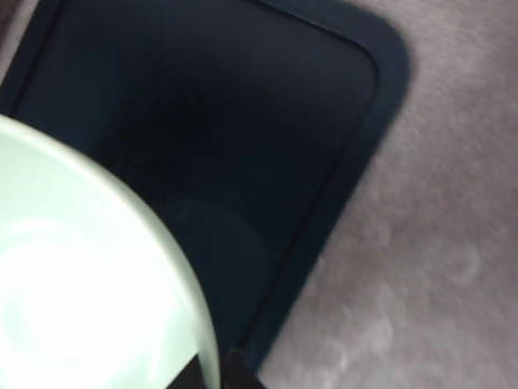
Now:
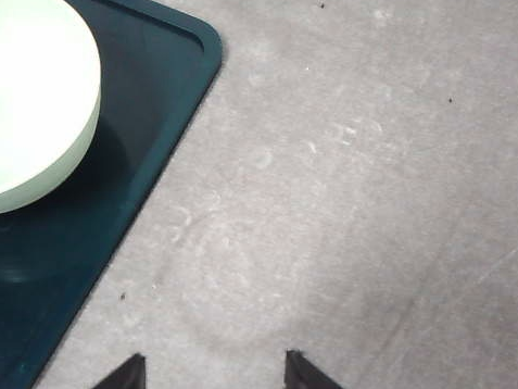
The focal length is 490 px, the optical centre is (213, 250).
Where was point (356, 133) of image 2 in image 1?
out of view
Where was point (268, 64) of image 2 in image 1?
[487, 89]
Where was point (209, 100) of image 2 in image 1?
[380, 160]
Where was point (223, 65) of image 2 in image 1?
[407, 92]
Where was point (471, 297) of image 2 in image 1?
out of view
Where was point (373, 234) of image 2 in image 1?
out of view
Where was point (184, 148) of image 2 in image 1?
[339, 244]
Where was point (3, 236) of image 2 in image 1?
hidden
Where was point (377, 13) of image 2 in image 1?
out of view
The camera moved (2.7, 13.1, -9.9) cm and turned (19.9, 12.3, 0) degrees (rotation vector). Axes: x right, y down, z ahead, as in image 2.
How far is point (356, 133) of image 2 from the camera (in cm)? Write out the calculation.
In image 1: out of view, so can't triangulate
Depth by eye ≈ 30.4 cm
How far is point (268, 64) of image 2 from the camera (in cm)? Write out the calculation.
In image 1: (487, 89)
Lens distortion: small
With the camera's turn undone = (487, 89) rotated by (-19.9, -12.3, 0) degrees = (352, 271)
Disparity in y = 271 − 64 = 207 px
Pixels from centre = 271 − 250 = 21 px
Depth = (focal length × move down − pixels from centre × move ahead) / disparity = (490 × 13.1 − 21 × (-9.9)) / 207 = (6419 − (-207.9)) / 207 = 6626.9 / 207 = 32.0 cm
